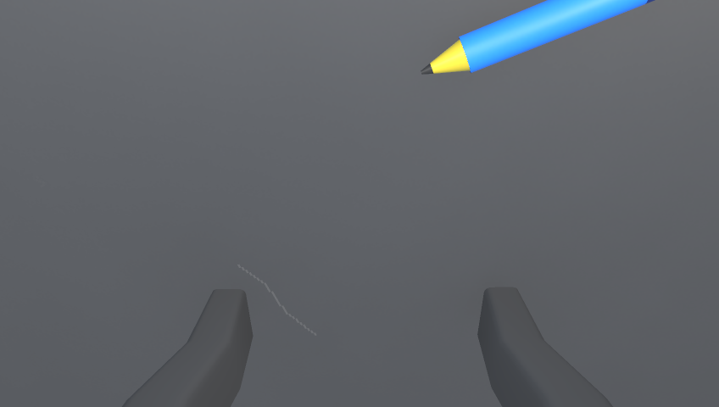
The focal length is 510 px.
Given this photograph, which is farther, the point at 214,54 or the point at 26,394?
the point at 26,394

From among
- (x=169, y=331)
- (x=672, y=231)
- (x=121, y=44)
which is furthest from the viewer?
(x=169, y=331)

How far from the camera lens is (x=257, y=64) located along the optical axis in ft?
0.392

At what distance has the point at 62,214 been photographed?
143 mm

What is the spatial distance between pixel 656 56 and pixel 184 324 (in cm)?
15.0

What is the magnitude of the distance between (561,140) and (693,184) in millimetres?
38

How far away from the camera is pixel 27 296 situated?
0.522ft

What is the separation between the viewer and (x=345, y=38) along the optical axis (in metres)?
0.116

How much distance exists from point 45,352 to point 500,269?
151 mm

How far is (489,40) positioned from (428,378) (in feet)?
0.377

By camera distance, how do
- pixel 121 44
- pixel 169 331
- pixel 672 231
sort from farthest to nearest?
pixel 169 331, pixel 672 231, pixel 121 44

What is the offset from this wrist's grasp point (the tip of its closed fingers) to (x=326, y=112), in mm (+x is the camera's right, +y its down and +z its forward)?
(-10, -55, -25)

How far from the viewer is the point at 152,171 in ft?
0.443

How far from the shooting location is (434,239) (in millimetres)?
144

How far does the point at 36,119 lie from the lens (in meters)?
0.128

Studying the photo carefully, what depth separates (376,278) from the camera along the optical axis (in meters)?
0.152

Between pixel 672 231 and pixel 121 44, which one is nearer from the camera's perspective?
pixel 121 44

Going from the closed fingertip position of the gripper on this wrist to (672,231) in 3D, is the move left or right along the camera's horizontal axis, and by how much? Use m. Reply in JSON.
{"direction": "right", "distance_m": 0.084}

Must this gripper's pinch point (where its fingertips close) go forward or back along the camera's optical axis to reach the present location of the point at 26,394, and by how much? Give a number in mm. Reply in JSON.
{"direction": "forward", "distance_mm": 34}

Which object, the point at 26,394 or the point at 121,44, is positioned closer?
the point at 121,44

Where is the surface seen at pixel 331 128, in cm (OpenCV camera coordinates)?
(-0.7, -1.9, 12.7)

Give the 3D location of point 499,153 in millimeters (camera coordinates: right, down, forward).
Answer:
(36, -13, 130)

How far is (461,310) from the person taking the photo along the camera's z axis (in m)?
0.158

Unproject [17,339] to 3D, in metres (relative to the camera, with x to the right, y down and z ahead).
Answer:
(-0.113, 0.045, 0.169)

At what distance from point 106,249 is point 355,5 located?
0.325 ft

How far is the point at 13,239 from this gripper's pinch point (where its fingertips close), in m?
0.104

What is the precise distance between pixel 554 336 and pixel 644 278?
0.032 m
